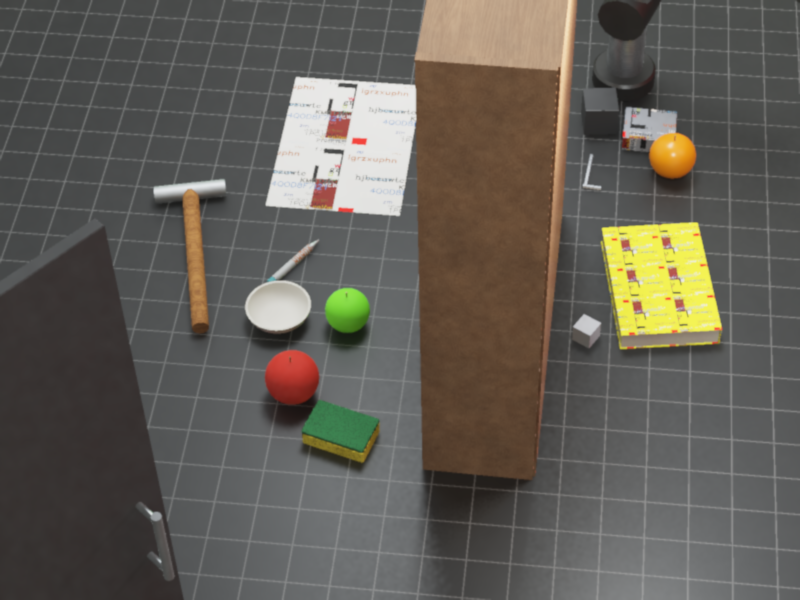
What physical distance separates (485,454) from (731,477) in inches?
13.33

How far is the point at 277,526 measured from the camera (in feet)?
7.865

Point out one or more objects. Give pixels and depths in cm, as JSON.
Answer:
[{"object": "sponge", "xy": [340, 430], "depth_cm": 246.5}, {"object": "marker", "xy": [293, 262], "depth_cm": 269.5}]

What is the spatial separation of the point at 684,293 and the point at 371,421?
1.663ft

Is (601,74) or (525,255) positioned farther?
(601,74)

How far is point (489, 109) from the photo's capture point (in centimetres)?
193.2

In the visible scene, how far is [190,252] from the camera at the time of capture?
106.07 inches

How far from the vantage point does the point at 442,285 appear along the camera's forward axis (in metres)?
2.159

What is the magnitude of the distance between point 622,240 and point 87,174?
0.852 m

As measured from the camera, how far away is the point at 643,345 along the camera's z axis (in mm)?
2585

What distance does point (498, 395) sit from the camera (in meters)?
2.307

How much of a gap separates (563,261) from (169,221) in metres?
0.611

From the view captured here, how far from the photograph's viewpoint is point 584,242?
2724mm

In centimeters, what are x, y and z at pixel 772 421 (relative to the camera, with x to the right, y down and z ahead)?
(51.9, 16.9, 249.5)

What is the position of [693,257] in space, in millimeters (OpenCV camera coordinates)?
(436, -63, 2657)

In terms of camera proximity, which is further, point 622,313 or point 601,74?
point 601,74

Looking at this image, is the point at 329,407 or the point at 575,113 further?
the point at 575,113

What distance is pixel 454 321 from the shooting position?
220.7cm
